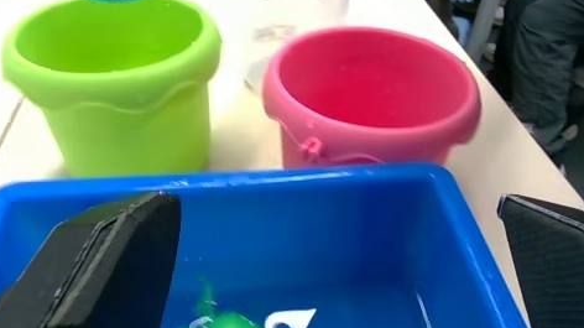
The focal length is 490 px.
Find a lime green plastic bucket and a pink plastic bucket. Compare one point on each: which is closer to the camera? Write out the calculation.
Lime green plastic bucket: pixel (118, 73), depth ~ 22.5 cm
Pink plastic bucket: pixel (354, 94), depth ~ 30.5 cm
Comparison: 22.5 < 30.5
Closer: lime green plastic bucket
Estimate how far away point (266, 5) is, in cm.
34.4
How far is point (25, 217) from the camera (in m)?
0.188
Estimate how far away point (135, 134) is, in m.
0.250
